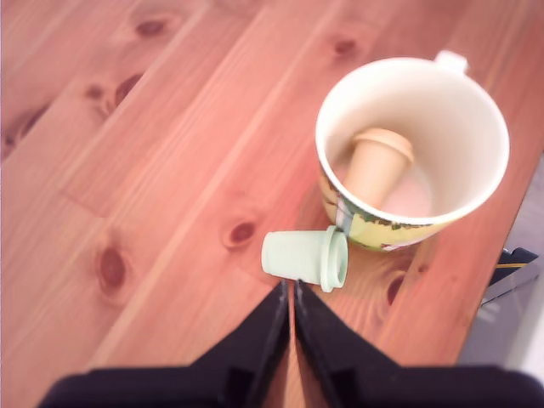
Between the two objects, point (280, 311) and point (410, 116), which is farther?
point (410, 116)

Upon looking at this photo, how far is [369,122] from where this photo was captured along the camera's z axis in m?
0.222

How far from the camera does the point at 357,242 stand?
0.225 metres

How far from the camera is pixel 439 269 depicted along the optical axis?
22.7 cm

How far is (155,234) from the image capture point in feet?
0.817

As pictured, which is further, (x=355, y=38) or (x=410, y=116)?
(x=355, y=38)

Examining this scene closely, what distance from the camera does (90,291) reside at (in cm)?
24.0

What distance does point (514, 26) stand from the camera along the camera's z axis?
28.1 centimetres

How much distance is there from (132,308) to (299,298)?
0.520ft

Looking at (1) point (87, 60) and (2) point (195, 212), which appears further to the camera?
(1) point (87, 60)

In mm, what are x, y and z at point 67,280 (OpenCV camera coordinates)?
(-131, 46, 244)

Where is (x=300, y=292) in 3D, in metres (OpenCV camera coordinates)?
(0.008, 0.026, 0.116)

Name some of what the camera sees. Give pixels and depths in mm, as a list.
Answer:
- table (128, 170): 265 mm

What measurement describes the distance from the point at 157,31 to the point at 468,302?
29.3 cm

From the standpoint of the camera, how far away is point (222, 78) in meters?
0.285

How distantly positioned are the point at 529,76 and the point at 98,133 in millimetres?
306

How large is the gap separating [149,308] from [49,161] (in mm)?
131

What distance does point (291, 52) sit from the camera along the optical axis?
0.945ft
